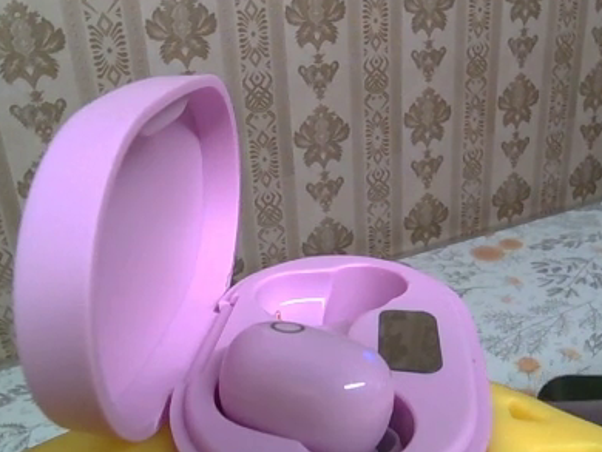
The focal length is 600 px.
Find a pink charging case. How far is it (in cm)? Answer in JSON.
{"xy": [130, 315], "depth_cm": 7.9}
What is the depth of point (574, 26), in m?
0.782
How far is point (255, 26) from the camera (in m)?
0.609
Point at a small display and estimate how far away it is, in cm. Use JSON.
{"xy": [408, 330], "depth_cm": 8.6}
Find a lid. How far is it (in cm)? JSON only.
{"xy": [119, 279], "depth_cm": 7.7}
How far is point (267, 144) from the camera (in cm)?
65.9
